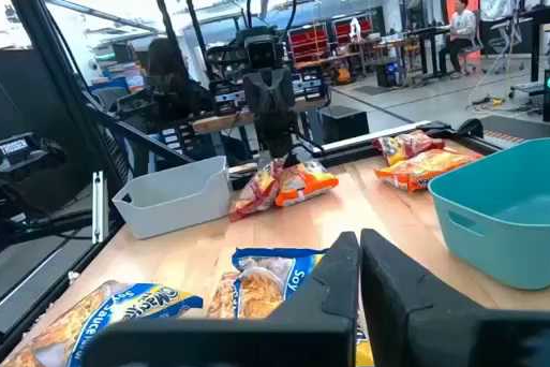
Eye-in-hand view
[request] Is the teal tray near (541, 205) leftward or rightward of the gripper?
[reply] right
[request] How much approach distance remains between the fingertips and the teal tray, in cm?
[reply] 30.5cm
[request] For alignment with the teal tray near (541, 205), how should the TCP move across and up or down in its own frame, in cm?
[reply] right: 26.3cm and down: 11.0cm
